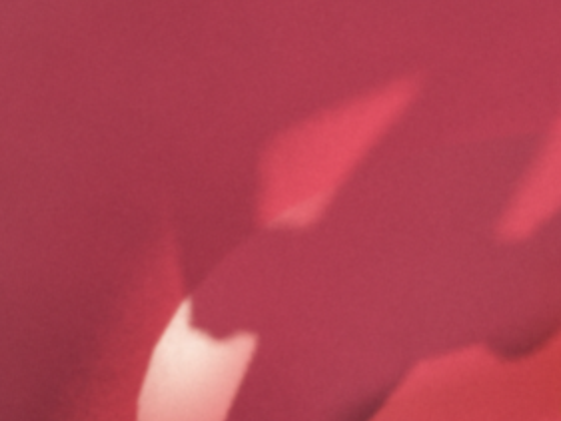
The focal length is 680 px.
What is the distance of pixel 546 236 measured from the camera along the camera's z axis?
0.298 feet

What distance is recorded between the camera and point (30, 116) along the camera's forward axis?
73mm

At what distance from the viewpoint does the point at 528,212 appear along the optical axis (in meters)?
0.089

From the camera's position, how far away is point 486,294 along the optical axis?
95 millimetres

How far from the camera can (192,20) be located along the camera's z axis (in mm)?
70

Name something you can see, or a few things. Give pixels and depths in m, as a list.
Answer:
- plate (294, 258): 0.093 m

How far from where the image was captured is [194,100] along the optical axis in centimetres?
7.6

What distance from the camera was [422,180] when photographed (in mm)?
88

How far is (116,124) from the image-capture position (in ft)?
0.249
